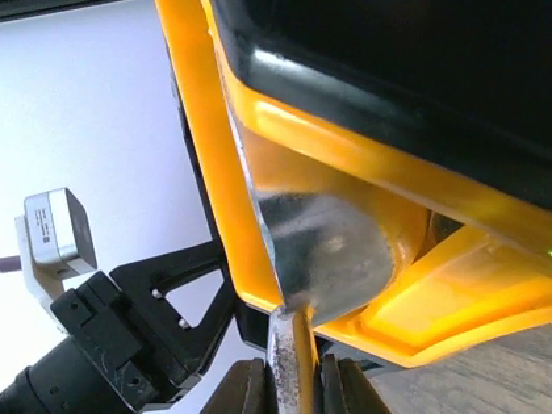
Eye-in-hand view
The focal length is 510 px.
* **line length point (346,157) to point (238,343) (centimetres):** 61.7
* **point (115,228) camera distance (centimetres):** 63.3
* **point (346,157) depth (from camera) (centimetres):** 6.6
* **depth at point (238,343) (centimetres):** 65.4
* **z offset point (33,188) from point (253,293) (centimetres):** 45.5
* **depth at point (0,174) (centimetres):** 61.2
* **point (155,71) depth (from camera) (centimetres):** 64.9
